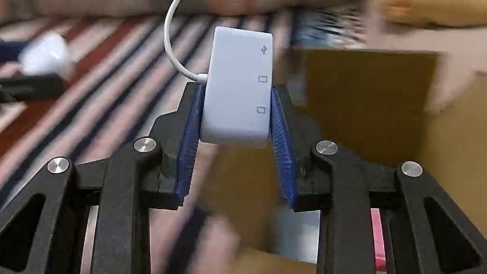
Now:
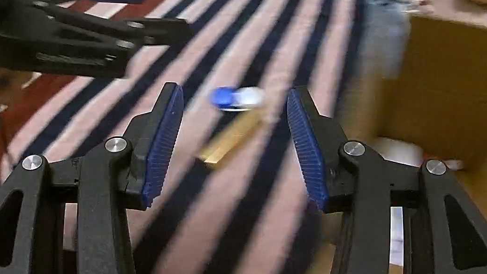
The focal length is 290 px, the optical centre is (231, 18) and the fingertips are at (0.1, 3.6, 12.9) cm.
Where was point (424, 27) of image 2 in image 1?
[319, 59]
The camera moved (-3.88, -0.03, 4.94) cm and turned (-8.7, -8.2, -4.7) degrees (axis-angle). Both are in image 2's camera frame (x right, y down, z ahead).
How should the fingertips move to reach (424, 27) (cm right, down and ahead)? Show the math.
In image 1: (319, 59)
Lens distortion: too large to triangulate
Depth ~ 17.8 cm
Right of the camera ~ 14.2 cm
Down from the camera ~ 0.7 cm
Offset = (right, down, depth) - fingertips = (14.2, 0.7, 17.8) - (0.1, 3.6, 12.9) = (14.1, -2.9, 4.9) cm
Is that point where the fingertips would close? no
